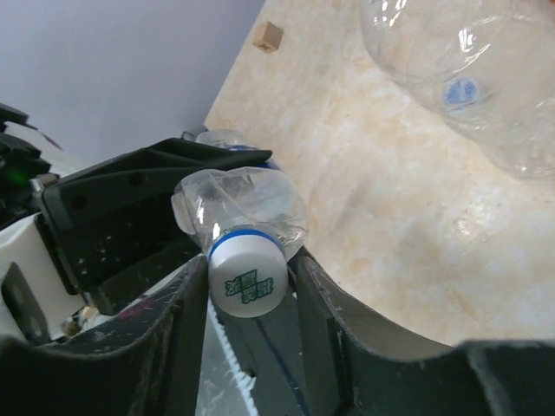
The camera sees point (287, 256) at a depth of 6 in.
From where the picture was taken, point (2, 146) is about 11 in away.
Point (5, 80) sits 23 in from the camera.
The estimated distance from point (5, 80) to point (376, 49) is 26 in.
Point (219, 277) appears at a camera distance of 5 in.
